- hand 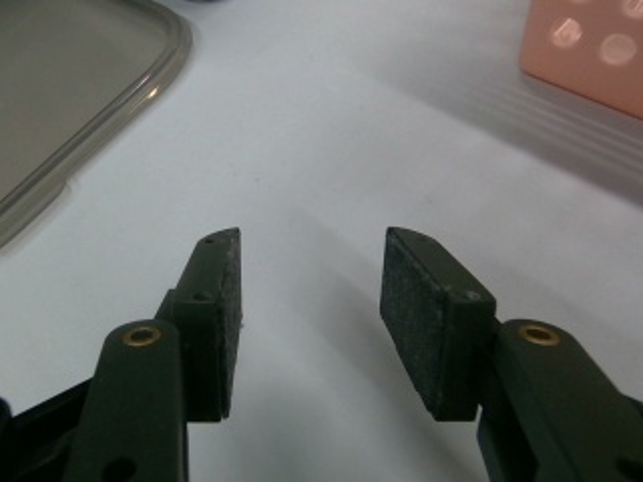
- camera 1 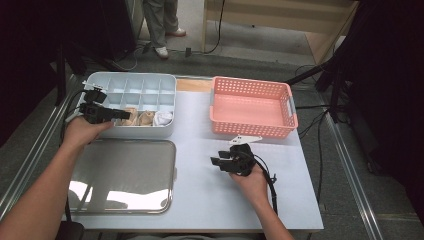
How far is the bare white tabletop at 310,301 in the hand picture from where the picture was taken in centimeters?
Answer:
13.7 cm.
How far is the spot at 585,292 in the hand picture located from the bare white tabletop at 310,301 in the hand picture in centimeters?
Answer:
7.6 cm.
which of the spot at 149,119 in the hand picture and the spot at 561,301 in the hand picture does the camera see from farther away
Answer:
The spot at 149,119 in the hand picture.
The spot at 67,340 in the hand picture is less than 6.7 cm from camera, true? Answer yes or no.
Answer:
No.
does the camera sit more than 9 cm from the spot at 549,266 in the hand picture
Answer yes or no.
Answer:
Yes.
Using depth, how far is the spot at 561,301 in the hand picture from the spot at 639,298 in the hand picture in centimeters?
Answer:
1.8 cm.
